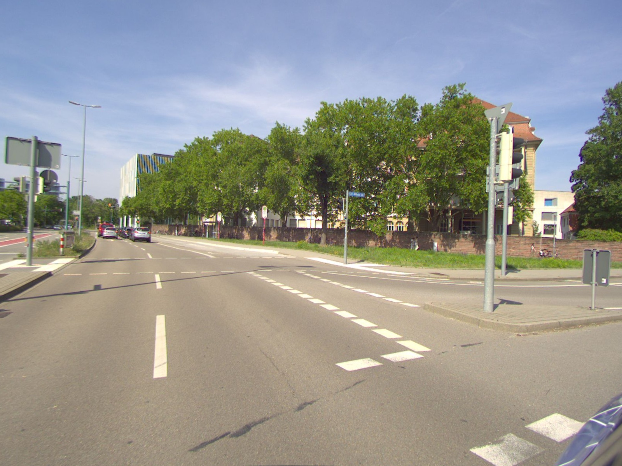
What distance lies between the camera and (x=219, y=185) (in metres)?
59.8

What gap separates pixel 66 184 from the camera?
55.5m

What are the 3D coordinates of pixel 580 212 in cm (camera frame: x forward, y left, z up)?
(7765, -5226, 383)

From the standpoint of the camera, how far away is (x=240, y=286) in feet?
33.2

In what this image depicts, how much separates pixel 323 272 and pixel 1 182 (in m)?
57.8

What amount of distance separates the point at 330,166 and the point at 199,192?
32.5 meters

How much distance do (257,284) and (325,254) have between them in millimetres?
13511

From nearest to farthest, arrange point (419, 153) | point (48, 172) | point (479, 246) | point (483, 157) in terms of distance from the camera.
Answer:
point (48, 172)
point (483, 157)
point (479, 246)
point (419, 153)

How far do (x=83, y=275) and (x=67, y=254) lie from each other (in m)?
7.60

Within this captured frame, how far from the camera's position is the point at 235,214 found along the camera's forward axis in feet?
220

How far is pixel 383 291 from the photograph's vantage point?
33.0ft

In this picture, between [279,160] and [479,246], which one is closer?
[479,246]

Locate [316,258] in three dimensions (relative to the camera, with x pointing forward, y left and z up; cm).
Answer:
(2072, -27, -129)

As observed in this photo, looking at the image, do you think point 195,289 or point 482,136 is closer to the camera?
point 195,289

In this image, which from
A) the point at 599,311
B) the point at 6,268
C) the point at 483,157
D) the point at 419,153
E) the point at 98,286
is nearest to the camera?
the point at 599,311

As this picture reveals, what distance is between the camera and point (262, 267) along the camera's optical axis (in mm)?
14987

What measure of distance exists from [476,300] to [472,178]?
3626 centimetres

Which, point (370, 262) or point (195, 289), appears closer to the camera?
point (195, 289)

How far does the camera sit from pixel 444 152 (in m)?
40.4

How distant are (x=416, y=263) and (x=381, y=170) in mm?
34973

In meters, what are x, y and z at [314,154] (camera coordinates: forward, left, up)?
(31.26, -0.28, 6.14)

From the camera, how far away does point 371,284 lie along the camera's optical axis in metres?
11.5

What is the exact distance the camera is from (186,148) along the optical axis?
246 ft
